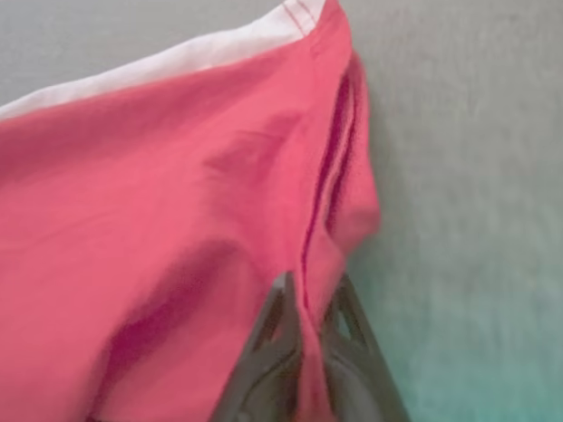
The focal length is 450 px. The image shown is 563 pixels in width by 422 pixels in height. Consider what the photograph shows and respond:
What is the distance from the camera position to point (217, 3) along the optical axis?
0.797ft

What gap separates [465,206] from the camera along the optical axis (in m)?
0.120

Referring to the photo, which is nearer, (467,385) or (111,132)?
(467,385)

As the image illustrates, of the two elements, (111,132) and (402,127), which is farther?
(111,132)

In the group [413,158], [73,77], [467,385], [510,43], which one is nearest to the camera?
[467,385]

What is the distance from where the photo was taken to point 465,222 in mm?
117

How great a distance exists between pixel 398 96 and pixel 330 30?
40mm

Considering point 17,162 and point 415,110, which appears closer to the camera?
point 415,110

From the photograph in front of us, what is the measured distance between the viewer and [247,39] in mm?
182

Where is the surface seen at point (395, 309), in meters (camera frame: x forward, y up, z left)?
(0.109, -0.025, -0.029)

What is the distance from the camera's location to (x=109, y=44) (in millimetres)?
249

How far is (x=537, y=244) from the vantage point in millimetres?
107

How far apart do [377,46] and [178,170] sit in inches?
3.58

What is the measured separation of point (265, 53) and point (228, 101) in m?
0.024

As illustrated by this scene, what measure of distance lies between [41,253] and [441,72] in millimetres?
146

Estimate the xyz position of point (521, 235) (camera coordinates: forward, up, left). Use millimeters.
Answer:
(110, -6, -61)

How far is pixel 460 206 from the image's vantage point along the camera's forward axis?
4.74 inches

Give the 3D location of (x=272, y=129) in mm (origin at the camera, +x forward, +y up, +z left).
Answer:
(147, 26, 3)

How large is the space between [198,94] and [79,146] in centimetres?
4.9

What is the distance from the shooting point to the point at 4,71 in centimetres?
27.0

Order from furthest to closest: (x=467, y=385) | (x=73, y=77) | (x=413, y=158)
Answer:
(x=73, y=77) → (x=413, y=158) → (x=467, y=385)

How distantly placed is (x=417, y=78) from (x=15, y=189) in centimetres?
15.3

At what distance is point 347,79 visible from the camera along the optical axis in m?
0.150
